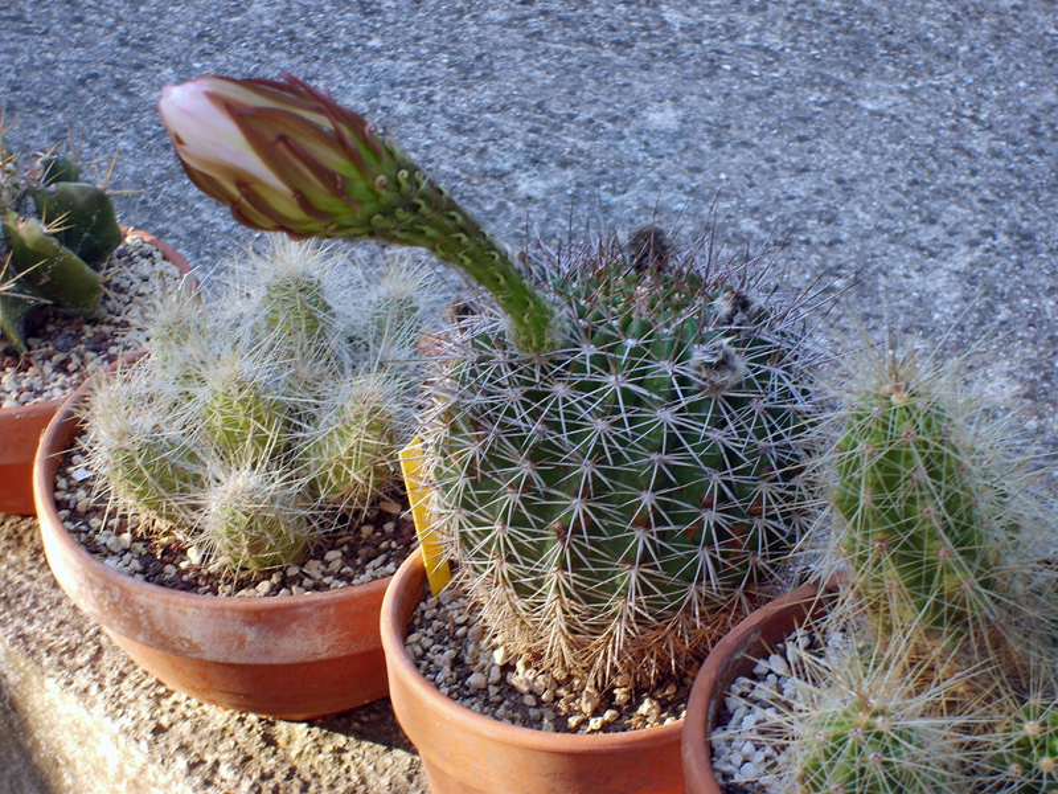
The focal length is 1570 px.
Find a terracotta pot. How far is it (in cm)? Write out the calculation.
Location: (218, 627)
Edge pixels: (41, 527), (374, 699)
Size in the image = sqrt((374 - 41)^2 + (699 - 527)^2) = 375 px
Actual size ≈ 15.5 cm
Distance from the camera = focal length * actual size / size in the image = 1570 * 15.5 / 375 = 64.9 cm
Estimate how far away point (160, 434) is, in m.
0.667
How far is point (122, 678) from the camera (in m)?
0.717
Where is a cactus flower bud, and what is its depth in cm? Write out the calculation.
Location: (333, 181)
Edge pixels: (163, 90), (564, 328)
Size in the image = sqrt((564 - 163)^2 + (328 - 90)^2) = 466 px
Actual size ≈ 12.6 cm
Distance from the camera = focal length * actual size / size in the image = 1570 * 12.6 / 466 = 42.5 cm
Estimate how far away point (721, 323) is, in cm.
54.5
